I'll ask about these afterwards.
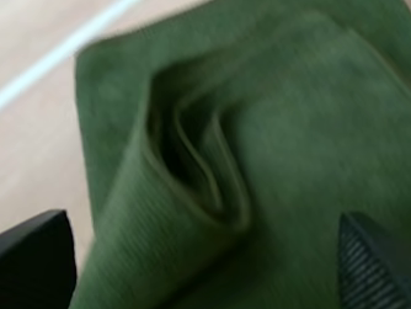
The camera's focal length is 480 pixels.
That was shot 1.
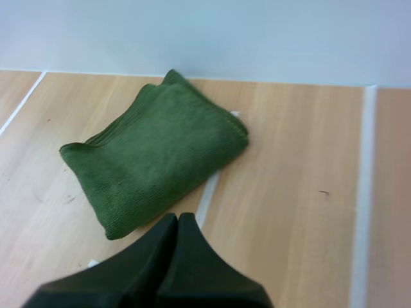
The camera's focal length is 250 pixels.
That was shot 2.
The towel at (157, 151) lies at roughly 0.33 m from the camera.
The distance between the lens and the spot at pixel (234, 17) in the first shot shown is 0.26 m.
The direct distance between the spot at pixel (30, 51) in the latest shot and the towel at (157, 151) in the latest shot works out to 0.38 m.
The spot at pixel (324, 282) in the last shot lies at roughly 0.23 m from the camera.
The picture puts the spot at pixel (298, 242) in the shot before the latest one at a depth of 0.20 m.
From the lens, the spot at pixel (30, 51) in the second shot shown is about 0.48 m away.
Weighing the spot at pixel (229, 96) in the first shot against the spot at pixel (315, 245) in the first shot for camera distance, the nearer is the spot at pixel (315, 245) in the first shot.
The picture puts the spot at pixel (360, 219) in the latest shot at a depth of 0.25 m.
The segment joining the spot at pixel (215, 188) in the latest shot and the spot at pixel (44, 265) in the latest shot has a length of 0.24 m.
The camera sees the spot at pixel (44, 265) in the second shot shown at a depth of 0.31 m.
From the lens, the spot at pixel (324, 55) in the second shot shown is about 0.29 m away.
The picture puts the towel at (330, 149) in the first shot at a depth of 0.21 m.
